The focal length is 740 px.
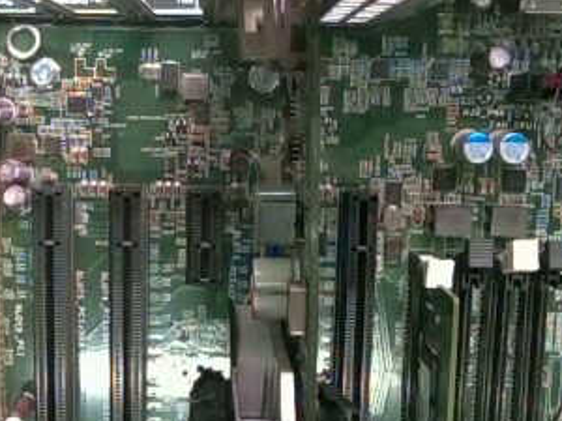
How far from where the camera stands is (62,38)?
0.191 m

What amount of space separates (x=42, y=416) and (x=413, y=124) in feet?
0.423

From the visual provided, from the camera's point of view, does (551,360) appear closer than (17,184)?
No

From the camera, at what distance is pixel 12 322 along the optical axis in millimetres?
199

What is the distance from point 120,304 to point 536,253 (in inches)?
4.36

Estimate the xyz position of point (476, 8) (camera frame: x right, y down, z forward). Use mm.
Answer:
(50, -52, 192)

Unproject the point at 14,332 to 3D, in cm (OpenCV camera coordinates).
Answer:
(-7.3, 3.3, 19.9)

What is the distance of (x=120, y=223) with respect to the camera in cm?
19.7

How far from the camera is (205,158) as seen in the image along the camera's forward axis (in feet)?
0.648

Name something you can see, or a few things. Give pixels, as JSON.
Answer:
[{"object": "gpu", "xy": [268, 332]}]

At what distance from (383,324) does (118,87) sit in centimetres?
9.6

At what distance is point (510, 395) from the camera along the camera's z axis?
0.211 meters

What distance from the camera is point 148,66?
193 mm

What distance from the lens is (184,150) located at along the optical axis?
0.646 ft

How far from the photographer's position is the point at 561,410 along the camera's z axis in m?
0.213

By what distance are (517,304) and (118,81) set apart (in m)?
0.123
